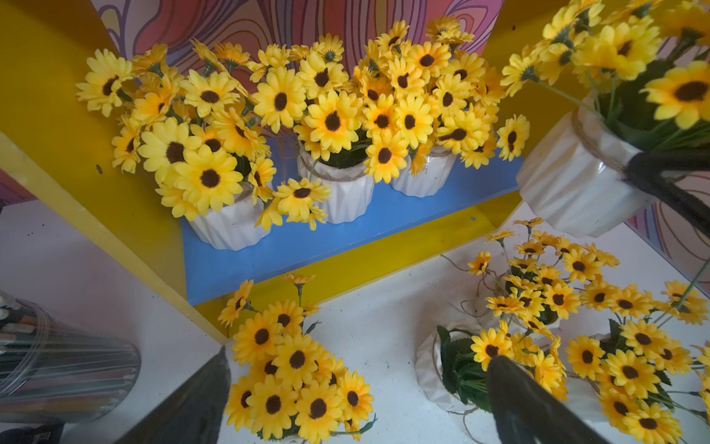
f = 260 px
Prompt: held pot visible? (yes/no)
Response: Yes.

